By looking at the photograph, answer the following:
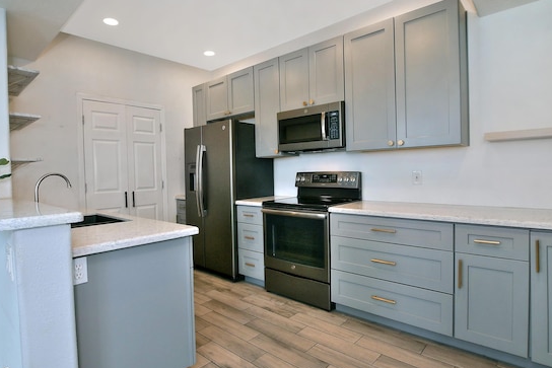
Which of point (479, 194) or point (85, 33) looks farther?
point (85, 33)

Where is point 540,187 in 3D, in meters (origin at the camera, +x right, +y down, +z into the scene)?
(1.83, 0.02, 2.21)

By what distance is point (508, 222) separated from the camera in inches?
72.4

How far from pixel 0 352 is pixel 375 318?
245 cm

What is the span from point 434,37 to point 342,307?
89.1 inches

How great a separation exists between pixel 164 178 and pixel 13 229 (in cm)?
312

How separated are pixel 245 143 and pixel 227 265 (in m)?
1.37

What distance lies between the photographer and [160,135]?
13.3ft

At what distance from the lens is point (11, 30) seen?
228cm

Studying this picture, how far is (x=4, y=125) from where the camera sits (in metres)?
2.00

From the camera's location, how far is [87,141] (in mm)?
3399

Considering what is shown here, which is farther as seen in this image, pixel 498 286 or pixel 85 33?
pixel 85 33

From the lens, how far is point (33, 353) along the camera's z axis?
113cm

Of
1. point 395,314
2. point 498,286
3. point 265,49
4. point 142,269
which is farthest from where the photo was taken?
point 265,49

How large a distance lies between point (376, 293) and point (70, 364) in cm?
199

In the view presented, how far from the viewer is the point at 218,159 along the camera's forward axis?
134 inches

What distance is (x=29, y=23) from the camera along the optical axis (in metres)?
2.20

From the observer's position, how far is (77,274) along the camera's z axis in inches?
50.9

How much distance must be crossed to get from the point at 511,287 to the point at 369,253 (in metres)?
0.86

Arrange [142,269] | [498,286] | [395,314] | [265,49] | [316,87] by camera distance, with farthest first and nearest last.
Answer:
1. [265,49]
2. [316,87]
3. [395,314]
4. [498,286]
5. [142,269]

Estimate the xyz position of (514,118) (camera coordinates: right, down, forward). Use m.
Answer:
(1.72, -0.48, 2.28)

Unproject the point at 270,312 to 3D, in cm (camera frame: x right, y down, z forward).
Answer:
(-5, 111, 267)
